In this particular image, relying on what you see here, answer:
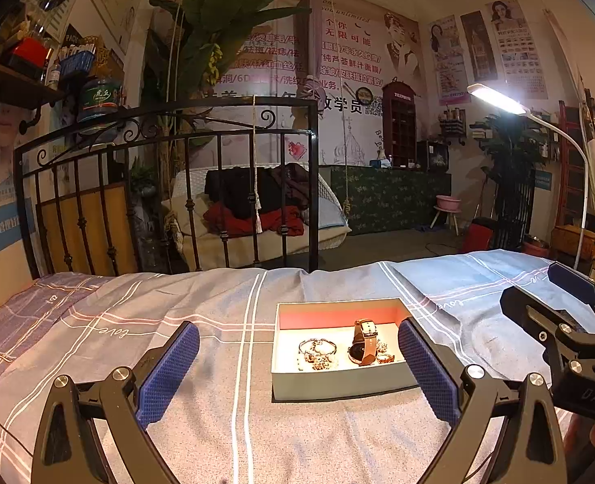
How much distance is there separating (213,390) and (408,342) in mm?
244

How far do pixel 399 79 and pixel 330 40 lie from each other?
1.111m

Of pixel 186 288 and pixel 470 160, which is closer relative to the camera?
pixel 186 288

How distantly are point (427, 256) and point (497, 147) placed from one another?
1.574 metres

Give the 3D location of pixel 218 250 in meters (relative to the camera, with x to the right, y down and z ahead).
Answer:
(-0.434, 0.045, 1.319)

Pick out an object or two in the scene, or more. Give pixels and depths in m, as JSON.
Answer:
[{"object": "bed", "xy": [218, 443], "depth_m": 0.171}]

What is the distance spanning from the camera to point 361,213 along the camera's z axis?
8.444ft

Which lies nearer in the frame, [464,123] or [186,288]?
[186,288]

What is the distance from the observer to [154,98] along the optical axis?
1.790 meters

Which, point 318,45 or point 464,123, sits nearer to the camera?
point 318,45

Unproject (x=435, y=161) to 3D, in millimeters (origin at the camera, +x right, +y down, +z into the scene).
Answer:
(1858, -1102, 2887)

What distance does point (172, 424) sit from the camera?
0.599 feet

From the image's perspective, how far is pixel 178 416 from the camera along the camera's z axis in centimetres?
19.5

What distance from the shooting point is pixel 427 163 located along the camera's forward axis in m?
2.862

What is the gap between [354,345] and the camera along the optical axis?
0.326 m

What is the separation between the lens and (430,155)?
284.9 cm

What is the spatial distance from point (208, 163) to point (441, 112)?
125.35 inches

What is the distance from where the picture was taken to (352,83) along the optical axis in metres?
2.603
